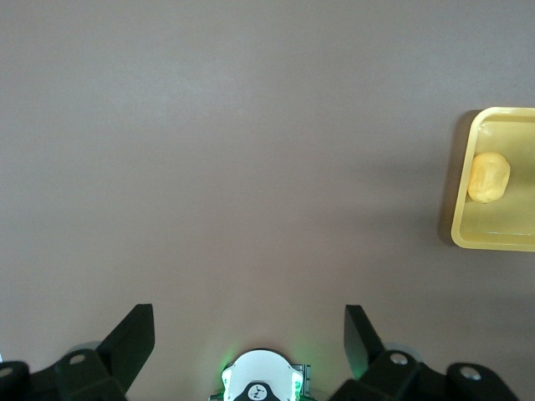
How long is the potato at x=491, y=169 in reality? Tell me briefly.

The longest visible dimension of the potato at x=491, y=169 is 0.090 m.

